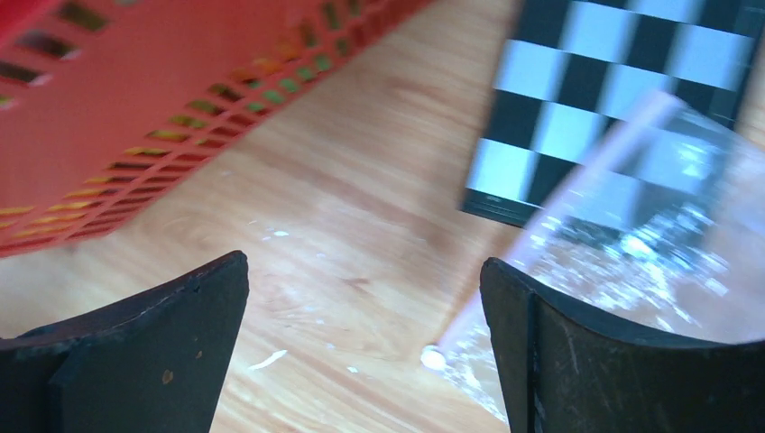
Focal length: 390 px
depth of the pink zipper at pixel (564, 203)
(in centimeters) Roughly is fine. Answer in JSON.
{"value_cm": 26}

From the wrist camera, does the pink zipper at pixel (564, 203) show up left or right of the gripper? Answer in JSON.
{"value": "right"}

